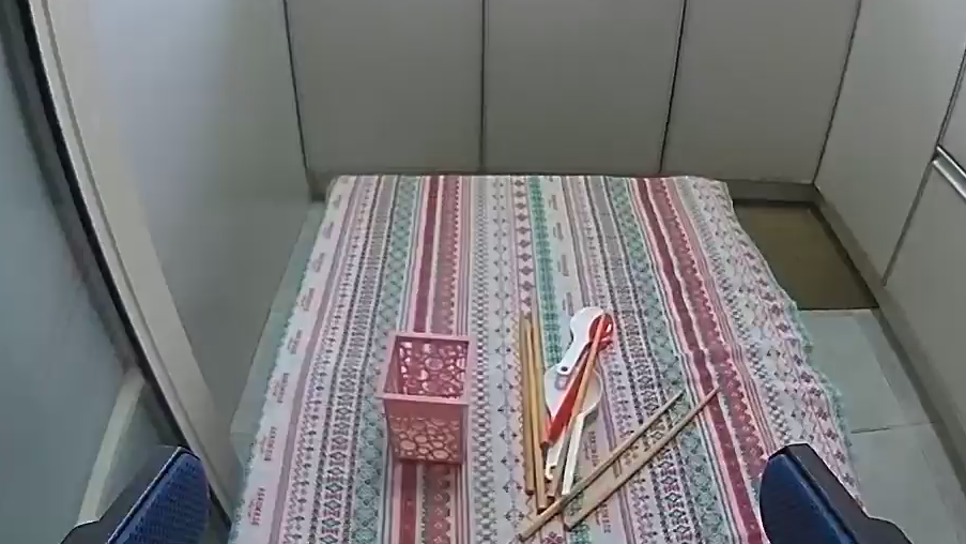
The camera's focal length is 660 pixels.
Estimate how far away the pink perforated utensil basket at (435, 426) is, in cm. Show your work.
Physical size ≈ 12.1 cm
Edge pixels: (419, 461), (431, 333)
Apparent size = √((431 - 419)² + (461 - 333)²) = 129 px
Depth = focal length · physical size / apparent size = 660 · 12.1 / 129 = 61.9 cm
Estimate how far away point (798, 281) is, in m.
1.328
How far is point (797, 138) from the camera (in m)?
1.415
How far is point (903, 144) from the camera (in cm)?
109.0
